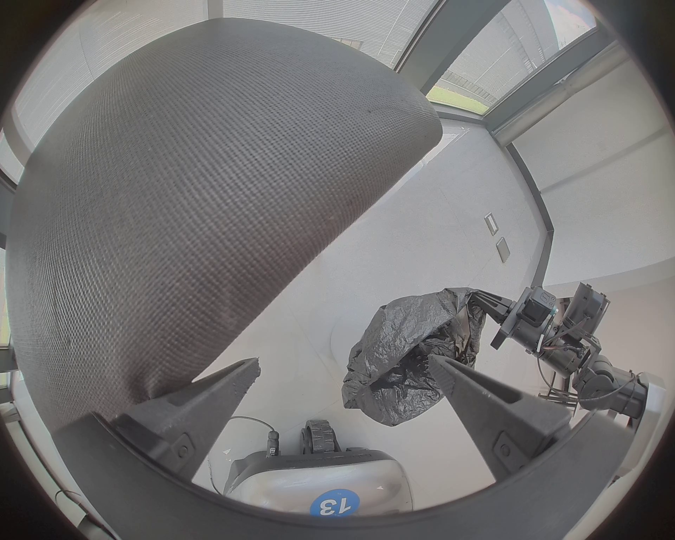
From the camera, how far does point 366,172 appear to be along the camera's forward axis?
0.082 meters

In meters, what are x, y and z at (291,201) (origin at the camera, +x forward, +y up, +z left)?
(0.066, 0.026, 0.018)

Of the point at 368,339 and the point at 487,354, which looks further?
the point at 487,354

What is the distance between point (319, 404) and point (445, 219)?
0.835 meters

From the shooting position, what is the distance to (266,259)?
66 millimetres

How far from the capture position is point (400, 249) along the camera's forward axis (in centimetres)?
60.8

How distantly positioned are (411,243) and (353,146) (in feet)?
1.987

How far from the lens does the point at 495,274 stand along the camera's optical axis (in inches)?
30.48

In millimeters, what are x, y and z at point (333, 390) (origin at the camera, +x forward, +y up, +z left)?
(471, -345, 16)

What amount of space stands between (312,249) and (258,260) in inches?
1.01

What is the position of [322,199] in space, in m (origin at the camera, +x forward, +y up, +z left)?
(0.073, 0.029, 0.006)

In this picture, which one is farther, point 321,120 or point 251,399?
point 251,399

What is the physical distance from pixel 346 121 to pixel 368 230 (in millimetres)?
521

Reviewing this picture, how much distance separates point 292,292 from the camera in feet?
1.595

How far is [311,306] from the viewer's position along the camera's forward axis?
494mm

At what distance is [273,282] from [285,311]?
0.428 metres

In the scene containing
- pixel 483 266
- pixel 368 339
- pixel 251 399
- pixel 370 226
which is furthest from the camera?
pixel 483 266

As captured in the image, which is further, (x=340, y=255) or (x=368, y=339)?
(x=340, y=255)

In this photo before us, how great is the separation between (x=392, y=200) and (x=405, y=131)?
58.9 centimetres

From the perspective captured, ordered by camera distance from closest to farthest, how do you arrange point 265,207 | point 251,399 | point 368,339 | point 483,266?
point 265,207 → point 368,339 → point 251,399 → point 483,266

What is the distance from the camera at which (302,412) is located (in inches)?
17.05

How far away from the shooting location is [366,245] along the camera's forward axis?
573 millimetres

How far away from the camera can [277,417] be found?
410mm
